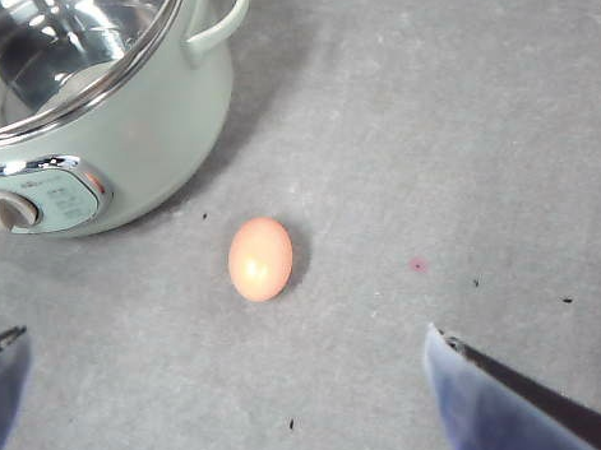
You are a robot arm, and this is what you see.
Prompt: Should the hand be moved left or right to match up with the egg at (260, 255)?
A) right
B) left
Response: A)

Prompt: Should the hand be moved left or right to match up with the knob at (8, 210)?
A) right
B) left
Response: B)

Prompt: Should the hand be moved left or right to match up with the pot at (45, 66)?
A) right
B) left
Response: B)

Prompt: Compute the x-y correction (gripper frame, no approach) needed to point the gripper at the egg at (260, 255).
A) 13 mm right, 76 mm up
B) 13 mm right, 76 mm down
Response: B)

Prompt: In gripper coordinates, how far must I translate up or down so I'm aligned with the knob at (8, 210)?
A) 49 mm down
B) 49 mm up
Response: A)

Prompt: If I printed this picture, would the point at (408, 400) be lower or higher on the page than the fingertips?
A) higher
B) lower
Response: B)

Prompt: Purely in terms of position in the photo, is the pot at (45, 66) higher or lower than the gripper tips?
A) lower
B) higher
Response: B)

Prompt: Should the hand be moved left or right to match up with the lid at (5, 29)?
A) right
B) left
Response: B)

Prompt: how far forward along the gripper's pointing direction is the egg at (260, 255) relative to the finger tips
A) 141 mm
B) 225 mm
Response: B)

